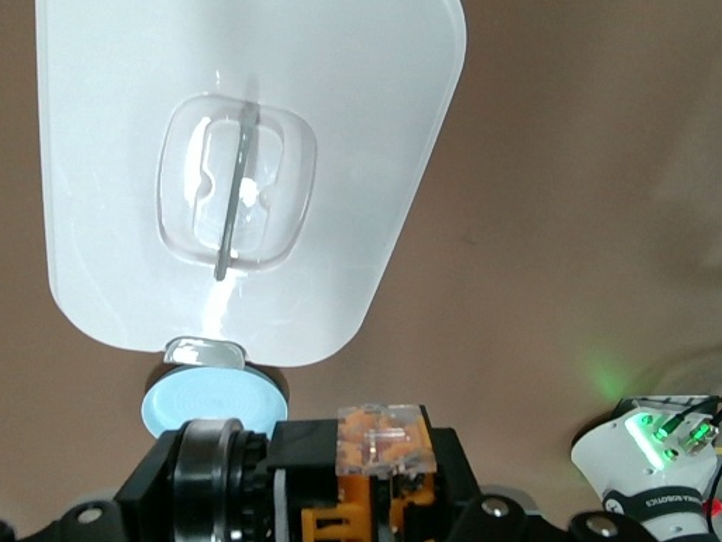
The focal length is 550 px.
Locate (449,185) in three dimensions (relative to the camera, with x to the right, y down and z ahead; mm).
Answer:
(89, -86, 548)

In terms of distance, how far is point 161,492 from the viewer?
131mm

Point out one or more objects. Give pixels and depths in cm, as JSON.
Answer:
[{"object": "orange switch", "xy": [362, 489], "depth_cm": 12.5}]

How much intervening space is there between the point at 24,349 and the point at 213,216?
40.5 cm

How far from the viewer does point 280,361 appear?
451mm

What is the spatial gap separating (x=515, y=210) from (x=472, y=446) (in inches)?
16.75

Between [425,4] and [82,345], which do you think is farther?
[82,345]

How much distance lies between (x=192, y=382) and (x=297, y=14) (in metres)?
0.501

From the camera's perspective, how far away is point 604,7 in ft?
1.509

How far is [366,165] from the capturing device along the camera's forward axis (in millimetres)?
353

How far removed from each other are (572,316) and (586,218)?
14.5cm

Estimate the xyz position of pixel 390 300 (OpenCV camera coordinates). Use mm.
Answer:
(33, 34, 631)

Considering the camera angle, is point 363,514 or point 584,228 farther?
point 584,228

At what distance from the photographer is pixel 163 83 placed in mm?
302

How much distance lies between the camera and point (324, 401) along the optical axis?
735mm

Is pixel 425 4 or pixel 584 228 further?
pixel 584 228

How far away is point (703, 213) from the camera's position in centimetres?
61.1

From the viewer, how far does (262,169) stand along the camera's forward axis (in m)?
0.346
